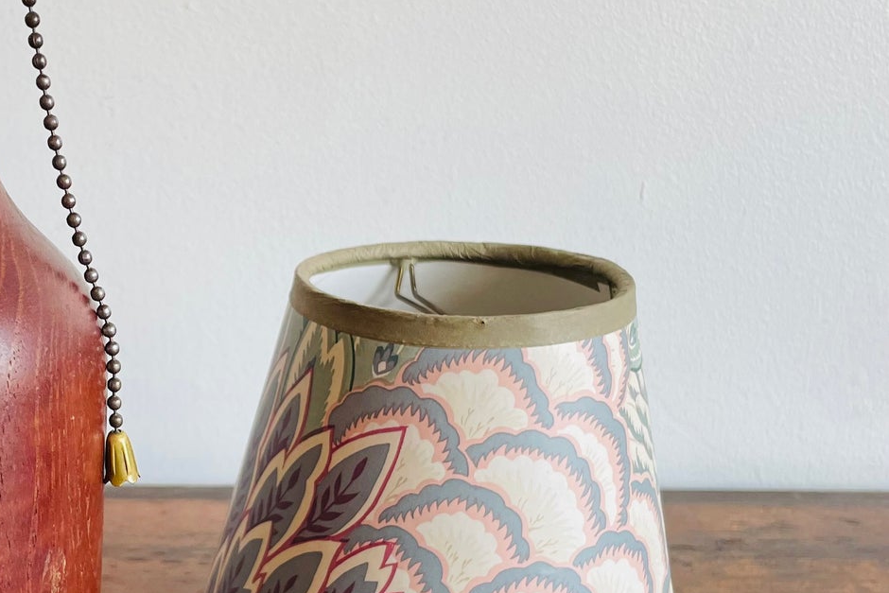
Query: The lampshade top rim at (470, 323), length end to end?
Result: 7.4 cm.
Query: Roughly how far is the pull chain at (113, 420) from the lampshade top rim at (470, 323) in the actual scene?
Result: 8.3 cm or so.
